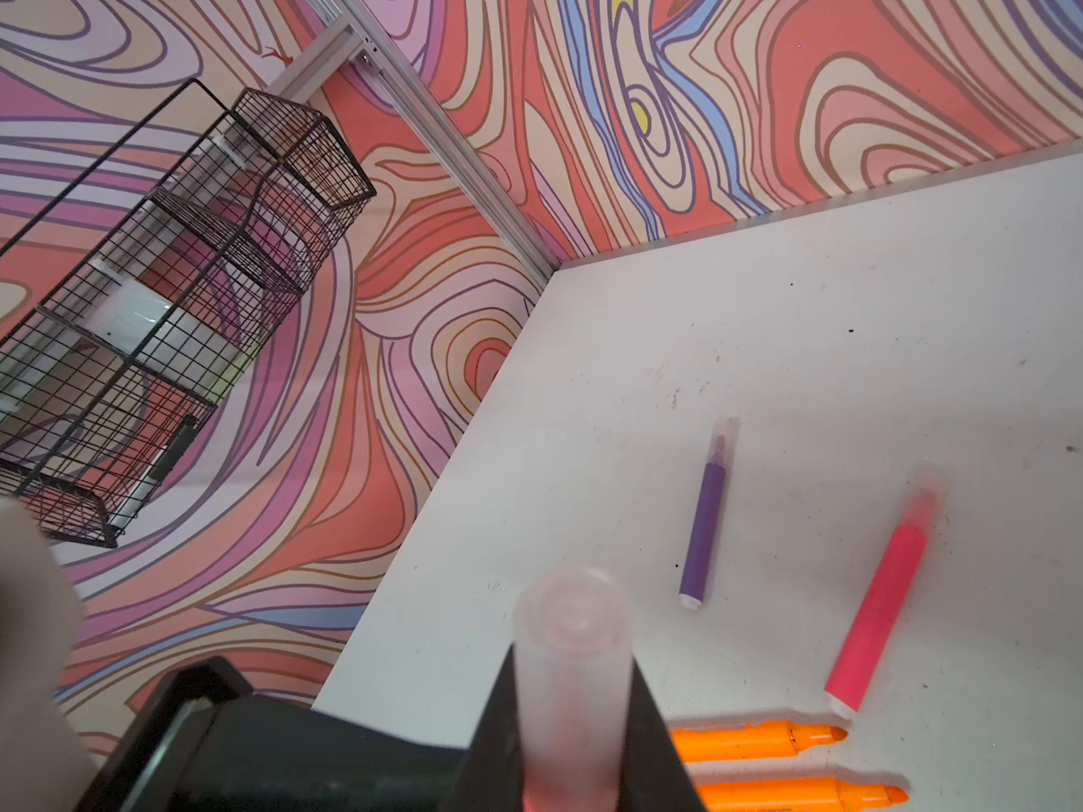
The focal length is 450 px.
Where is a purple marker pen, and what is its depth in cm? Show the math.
Location: (725, 430)
Opposite edges: (688, 608), (725, 418)
Span in pixels = sqrt((725 - 688)**2 + (608 - 418)**2) = 194 px
True span ~ 14.3 cm
Depth = focal length * true span / span in pixels = 450 * 14.3 / 194 = 33.2 cm
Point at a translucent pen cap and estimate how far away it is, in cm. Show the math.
Location: (568, 782)
Opposite edges: (516, 688), (629, 688)
Span in pixels = 629 - 516 = 113 px
True span ~ 1.9 cm
Depth = focal length * true span / span in pixels = 450 * 1.9 / 113 = 7.6 cm
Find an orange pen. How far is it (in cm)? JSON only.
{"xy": [775, 739], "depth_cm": 23.3}
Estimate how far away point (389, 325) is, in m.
0.608
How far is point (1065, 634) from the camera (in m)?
0.201
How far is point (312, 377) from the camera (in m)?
0.551
